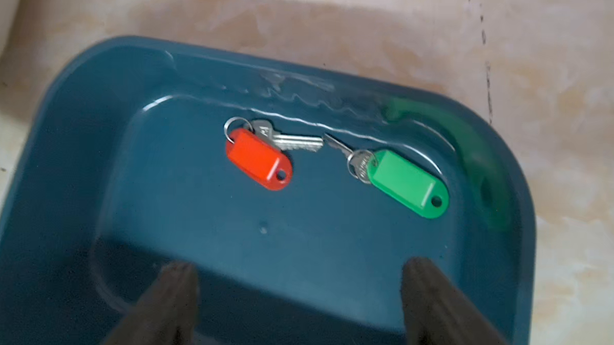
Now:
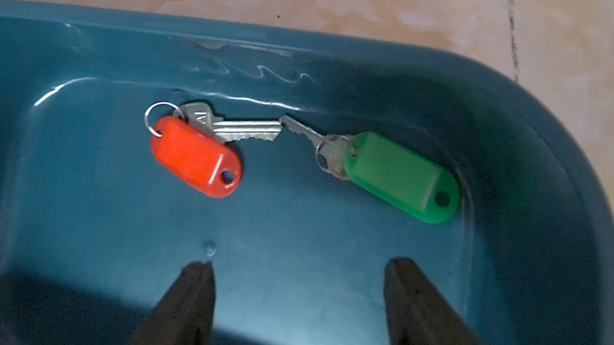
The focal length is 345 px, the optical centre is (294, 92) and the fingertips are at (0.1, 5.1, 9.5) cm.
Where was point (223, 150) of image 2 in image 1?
[279, 156]
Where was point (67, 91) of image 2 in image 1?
[165, 105]
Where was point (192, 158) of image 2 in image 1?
[256, 160]
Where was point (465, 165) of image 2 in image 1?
[452, 178]
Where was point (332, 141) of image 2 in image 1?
[359, 155]
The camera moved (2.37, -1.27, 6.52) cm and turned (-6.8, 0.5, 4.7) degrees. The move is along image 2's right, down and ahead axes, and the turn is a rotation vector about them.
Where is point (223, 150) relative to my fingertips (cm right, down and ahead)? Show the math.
In image 1: (279, 156)
Lens distortion: small
Without the rotation = (279, 156) rotated by (6.8, -0.5, -4.7) degrees = (280, 116)
Shift in x = 280 − 223 = 57 px
Pixels from centre = 280 − 294 = -14 px
Depth = (focal length × move right − pixels from centre × move ahead) / shift = (345 × 2.37 − (-14) × 6.52) / 57 = (817.65 − (-91.28)) / 57 = 908.93 / 57 = 15.9 cm
Right of the camera ≈ -3.3 cm
Down from the camera ≈ 2.5 cm
From the fingertips = (right, down, depth) − fingertips = (-3.3, 2.5, 15.9) − (0.1, 5.1, 9.5) = (-3.4, -2.6, 6.4) cm
If I closed now, would that point be between the fingertips? no
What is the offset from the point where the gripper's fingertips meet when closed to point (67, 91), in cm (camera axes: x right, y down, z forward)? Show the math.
In image 1: (165, 105)
Lens distortion: small
Without the rotation = (165, 105) rotated by (6.8, -0.5, -4.7) degrees = (161, 75)
Shift in x = 161 − 67 = 94 px
Pixels from centre = 161 − 294 = -133 px
Depth = (focal length × move right − pixels from centre × move ahead) / shift = (345 × 2.37 − (-133) × 6.52) / 94 = (817.65 − (-867.16)) / 94 = 1684.81 / 94 = 17.9 cm
Right of the camera = (x − centre x) × depth / focal length = (67 − 294) × 17.9 / 345 = -11.8 cm
Down from the camera = (y − centre y) × depth / focal length = (91 − 92) × 17.9 / 345 = -0.1 cm
From the fingertips = (right, down, depth) − fingertips = (-11.8, -0.1, 17.9) − (0.1, 5.1, 9.5) = (-11.9, -5.2, 8.4) cm
If I closed now, would that point be between the fingertips? no
